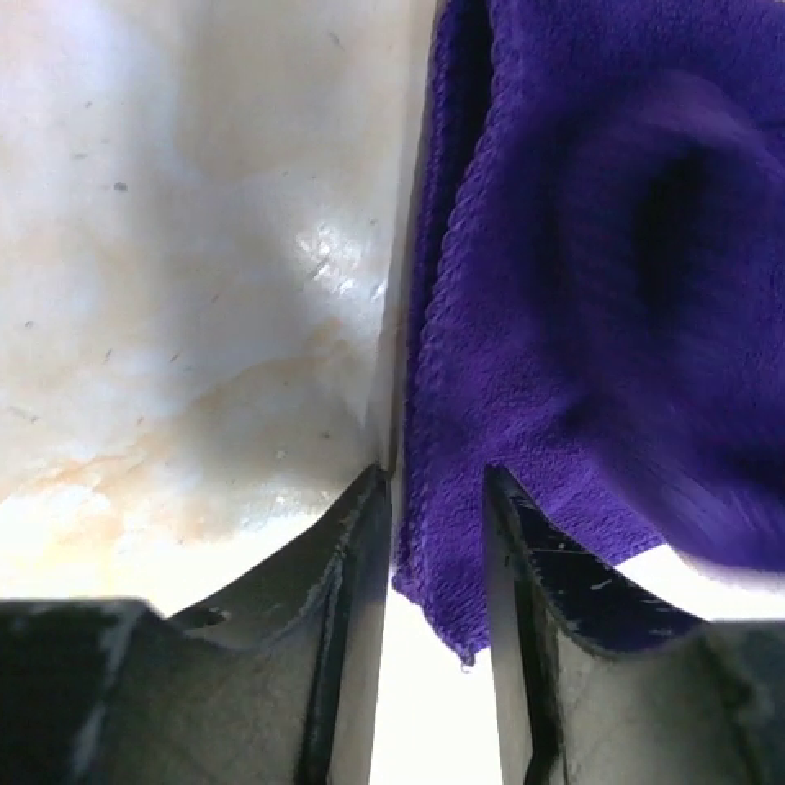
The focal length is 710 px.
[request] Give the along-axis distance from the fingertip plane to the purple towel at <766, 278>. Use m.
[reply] About 0.048 metres, forward only.
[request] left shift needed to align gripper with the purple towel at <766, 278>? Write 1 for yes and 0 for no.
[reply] 0
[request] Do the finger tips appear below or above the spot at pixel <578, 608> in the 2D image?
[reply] The finger tips appear above the spot at pixel <578, 608> in the 2D image.
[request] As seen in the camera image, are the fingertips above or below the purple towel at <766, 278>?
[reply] The fingertips appear below the purple towel at <766, 278> in the camera image.
